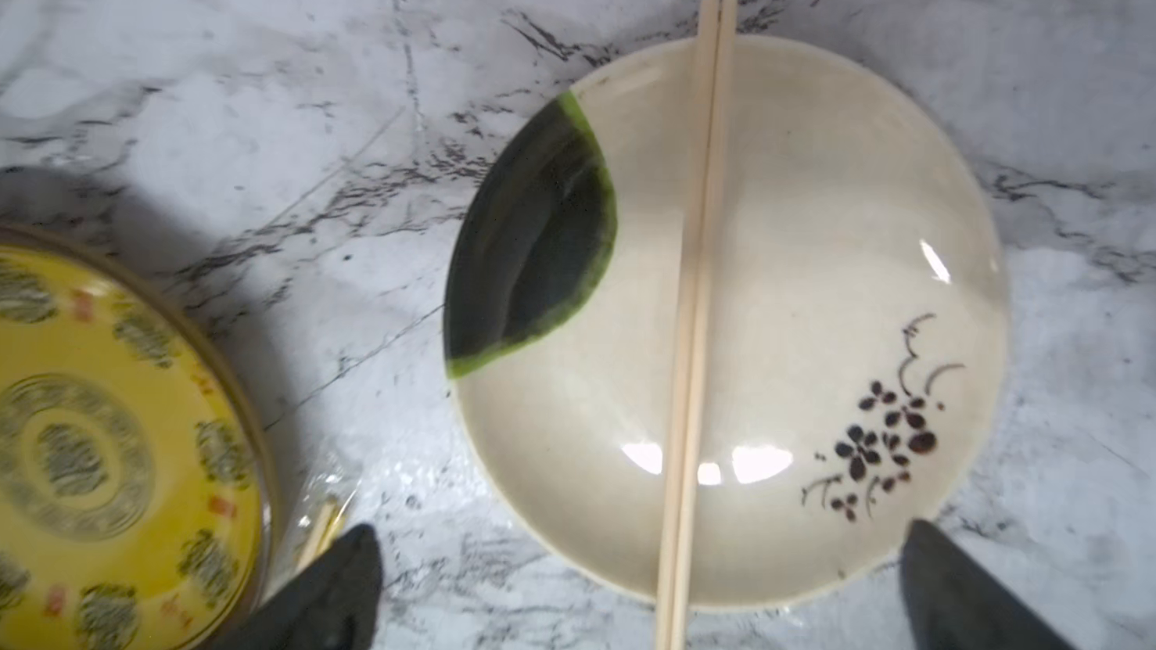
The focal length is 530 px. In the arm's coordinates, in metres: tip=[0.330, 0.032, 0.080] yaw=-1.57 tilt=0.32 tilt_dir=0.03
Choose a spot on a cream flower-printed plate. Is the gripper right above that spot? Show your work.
Cream flower-printed plate: pixel (858, 323)
Going straight down, the gripper lands at: (649, 400)
Gap right in the image: about 0.062 m
Gap up in the image: about 0.024 m
Image right, in the arm's axes = (cos(yaw), sin(yaw)) = (cos(-1.57), sin(-1.57)) = (0.001, -1.000)
Image up, in the arm's axes = (-sin(yaw), cos(yaw)) = (1.000, 0.001)
Move = gap right * image right + gap up * image up = 0.062 * (0.001, -1.000) + 0.024 * (1.000, 0.001) = (0.024, -0.062) m
Target = tip + move = (0.330, 0.032) + (0.024, -0.062) = (0.354, -0.030) m
Length of the move = sqrt(0.024^2 + (-0.062)^2) = 0.066 m
Lined up (within 0.02 m)? 0.066 >= 0.02, so no
